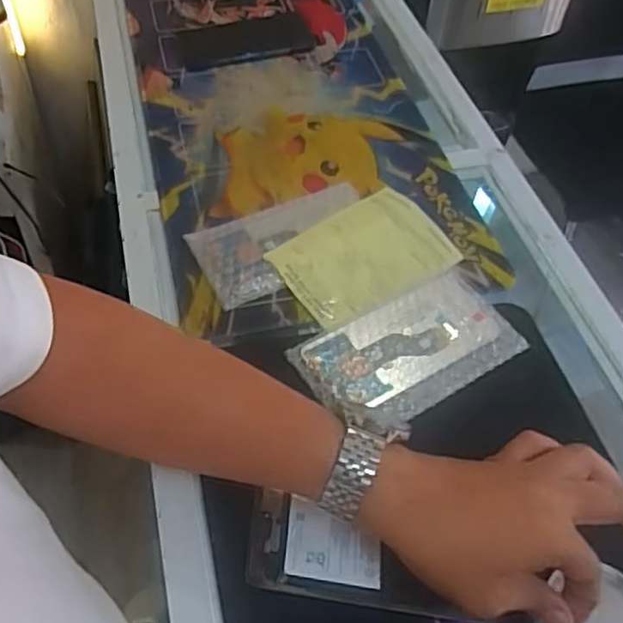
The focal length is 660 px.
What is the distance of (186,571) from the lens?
43.0 centimetres

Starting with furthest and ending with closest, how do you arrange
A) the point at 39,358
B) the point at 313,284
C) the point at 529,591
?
the point at 313,284
the point at 529,591
the point at 39,358

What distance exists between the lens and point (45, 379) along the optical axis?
1.199 ft

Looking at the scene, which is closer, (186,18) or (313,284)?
(313,284)

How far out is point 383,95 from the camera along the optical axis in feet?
2.434

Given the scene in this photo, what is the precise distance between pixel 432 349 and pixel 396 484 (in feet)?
0.600

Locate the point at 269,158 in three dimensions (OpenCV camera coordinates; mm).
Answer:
(-44, -158, 661)

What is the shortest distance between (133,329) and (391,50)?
58.1 cm

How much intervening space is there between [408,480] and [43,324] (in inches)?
8.80

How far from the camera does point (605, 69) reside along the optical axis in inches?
74.74

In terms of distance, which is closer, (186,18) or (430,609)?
(430,609)

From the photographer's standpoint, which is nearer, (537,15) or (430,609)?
(430,609)

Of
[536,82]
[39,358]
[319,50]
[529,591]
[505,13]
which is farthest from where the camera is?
[536,82]

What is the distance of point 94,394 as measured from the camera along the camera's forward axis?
14.72 inches

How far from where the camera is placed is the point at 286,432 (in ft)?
1.246

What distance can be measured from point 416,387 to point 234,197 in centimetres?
25.1

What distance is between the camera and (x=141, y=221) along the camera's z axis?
1.980ft

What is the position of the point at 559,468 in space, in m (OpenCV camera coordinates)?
(0.146, 0.093, 0.419)

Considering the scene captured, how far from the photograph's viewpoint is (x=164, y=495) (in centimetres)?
44.3

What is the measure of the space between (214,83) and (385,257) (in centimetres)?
30.0

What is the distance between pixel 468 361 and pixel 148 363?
27.7 centimetres

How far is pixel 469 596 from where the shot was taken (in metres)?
0.382

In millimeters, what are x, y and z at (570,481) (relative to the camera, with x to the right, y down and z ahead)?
(149, 98, 411)
